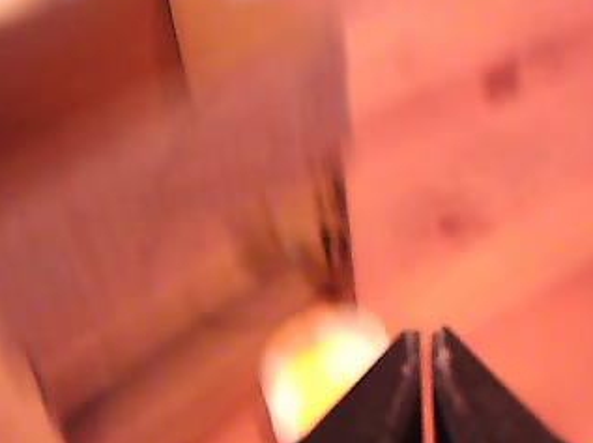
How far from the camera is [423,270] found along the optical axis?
1.479ft

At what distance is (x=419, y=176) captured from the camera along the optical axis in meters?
0.50

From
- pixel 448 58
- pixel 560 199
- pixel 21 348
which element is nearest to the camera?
pixel 21 348

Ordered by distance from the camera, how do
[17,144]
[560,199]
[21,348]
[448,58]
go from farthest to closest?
[448,58]
[560,199]
[17,144]
[21,348]

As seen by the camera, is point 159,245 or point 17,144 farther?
point 17,144

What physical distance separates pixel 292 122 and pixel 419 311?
0.510ft

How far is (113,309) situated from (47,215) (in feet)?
0.17

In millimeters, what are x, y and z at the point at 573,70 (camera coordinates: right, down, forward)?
(191, -105, 565)

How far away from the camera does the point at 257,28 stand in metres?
0.34

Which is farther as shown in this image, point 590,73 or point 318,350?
point 590,73

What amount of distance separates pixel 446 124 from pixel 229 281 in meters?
0.20

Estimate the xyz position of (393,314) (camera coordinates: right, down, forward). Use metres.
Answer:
(0.050, 0.048, 0.431)

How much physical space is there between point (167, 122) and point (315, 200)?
98 mm

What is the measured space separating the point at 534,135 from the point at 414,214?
0.342ft

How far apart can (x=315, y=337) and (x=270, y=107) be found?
14.9 centimetres

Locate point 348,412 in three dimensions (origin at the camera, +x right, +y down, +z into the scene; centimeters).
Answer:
(0.6, 2.3, 10.1)

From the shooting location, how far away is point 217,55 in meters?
0.37

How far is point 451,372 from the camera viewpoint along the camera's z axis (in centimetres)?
11.1

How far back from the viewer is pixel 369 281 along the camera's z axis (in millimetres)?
449

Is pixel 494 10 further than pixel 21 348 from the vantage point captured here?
Yes

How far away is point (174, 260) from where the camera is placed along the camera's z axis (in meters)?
0.31

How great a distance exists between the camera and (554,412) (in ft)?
1.25

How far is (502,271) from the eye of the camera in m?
0.44
